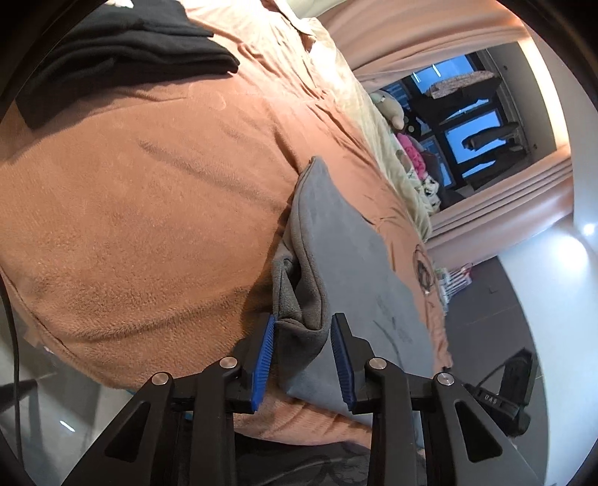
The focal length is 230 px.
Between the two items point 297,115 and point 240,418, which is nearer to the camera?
point 240,418

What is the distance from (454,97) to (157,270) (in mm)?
2218

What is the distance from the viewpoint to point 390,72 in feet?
3.407

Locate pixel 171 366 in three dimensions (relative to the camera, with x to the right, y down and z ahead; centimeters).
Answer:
(-6.4, 5.4, 9.4)

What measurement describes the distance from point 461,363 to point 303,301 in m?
1.895

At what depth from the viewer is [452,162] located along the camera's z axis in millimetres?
2022

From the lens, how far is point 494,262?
1649 millimetres

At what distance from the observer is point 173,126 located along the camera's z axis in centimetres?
14.8

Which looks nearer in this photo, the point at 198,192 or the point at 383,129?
the point at 198,192

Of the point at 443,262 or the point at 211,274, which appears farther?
the point at 443,262

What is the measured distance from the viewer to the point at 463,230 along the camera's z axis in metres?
1.550

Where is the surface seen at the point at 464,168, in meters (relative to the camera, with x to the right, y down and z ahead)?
(1.828, -1.006, 1.933)

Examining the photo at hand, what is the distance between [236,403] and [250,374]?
0.012 meters

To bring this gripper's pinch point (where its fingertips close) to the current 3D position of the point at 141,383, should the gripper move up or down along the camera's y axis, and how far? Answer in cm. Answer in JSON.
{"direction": "down", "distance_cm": 2.5}

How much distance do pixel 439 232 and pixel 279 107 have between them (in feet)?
5.708

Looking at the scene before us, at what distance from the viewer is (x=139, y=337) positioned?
0.282 feet

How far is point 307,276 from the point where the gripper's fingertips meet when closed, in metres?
0.029

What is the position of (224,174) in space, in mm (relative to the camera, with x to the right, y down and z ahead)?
(-64, -71, 179)

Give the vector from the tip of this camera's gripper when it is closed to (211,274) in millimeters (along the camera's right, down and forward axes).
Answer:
(-54, -25, 4)

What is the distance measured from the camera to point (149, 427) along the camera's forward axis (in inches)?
1.63

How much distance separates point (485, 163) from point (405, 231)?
2006 mm

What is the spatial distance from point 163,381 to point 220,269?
8.8 centimetres

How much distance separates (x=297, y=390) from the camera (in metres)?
0.139

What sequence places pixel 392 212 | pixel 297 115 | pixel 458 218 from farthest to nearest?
1. pixel 458 218
2. pixel 392 212
3. pixel 297 115

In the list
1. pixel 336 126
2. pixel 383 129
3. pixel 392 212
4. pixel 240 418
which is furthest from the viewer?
pixel 383 129

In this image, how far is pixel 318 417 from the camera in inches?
6.11

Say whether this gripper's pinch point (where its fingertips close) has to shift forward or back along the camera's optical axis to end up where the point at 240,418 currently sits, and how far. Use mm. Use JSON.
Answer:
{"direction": "back", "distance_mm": 21}
